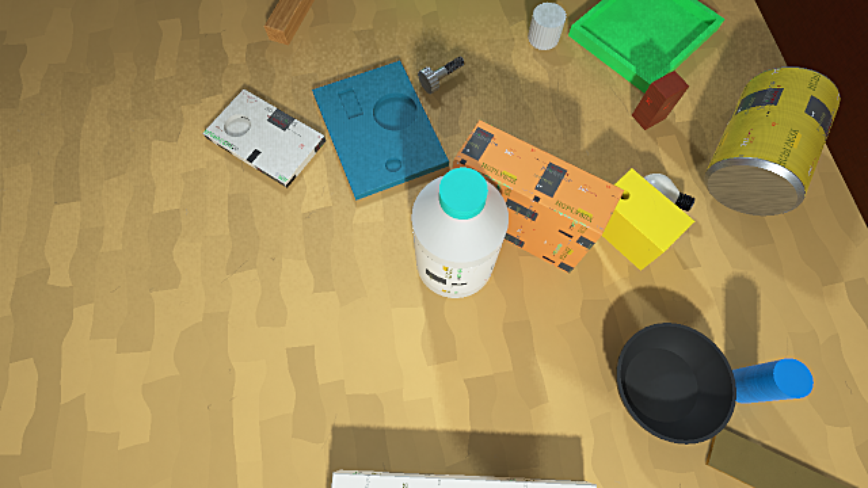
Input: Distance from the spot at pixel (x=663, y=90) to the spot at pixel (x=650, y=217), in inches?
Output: Around 4.8 inches
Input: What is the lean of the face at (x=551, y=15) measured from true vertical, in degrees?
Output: Around 90°
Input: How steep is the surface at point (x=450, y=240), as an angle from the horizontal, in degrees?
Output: Around 53°
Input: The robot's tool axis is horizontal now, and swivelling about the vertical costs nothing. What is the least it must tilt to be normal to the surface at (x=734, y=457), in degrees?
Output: Around 90°
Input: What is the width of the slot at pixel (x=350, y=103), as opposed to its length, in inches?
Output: Around 0.6 inches
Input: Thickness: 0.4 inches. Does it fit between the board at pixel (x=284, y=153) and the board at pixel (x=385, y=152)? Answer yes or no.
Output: No
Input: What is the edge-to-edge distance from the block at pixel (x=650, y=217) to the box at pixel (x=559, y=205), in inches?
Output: Around 0.4 inches
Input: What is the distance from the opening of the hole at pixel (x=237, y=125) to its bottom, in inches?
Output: Around 0.2 inches
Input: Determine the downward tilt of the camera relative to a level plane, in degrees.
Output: Around 70°
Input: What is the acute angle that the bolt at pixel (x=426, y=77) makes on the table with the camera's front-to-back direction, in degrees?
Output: Around 54°
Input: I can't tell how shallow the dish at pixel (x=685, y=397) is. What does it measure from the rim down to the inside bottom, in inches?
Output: Around 1.0 inches
